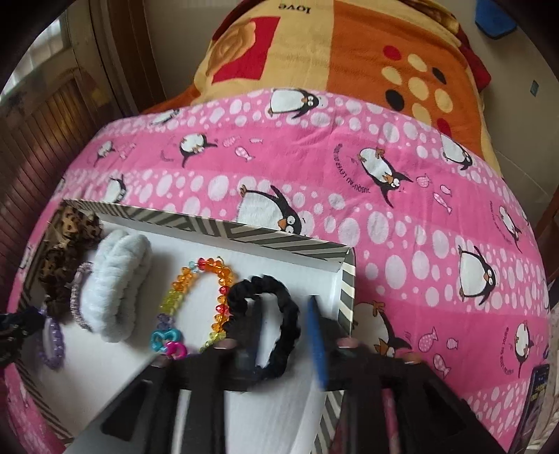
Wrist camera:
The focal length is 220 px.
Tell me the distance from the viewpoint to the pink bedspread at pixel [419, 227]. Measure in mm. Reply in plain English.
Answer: The range from the camera to the pink bedspread at pixel [419, 227] is 151 millimeters.
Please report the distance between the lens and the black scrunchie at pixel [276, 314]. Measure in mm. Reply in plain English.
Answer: From the lens, the black scrunchie at pixel [276, 314] is about 136 millimeters away.
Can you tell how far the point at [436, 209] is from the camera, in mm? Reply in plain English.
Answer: Relative to the camera, the point at [436, 209] sits at a depth of 154 millimeters.
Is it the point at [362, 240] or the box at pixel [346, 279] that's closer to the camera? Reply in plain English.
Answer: Comparing the point at [362, 240] with the box at pixel [346, 279], the nearer to the camera is the box at pixel [346, 279].
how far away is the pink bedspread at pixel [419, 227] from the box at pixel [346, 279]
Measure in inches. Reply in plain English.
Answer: The distance separating the box at pixel [346, 279] and the pink bedspread at pixel [419, 227] is roughly 3.5 inches.
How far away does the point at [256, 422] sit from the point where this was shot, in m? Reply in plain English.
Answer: Seen from the camera, the point at [256, 422] lies at a depth of 0.103 meters.
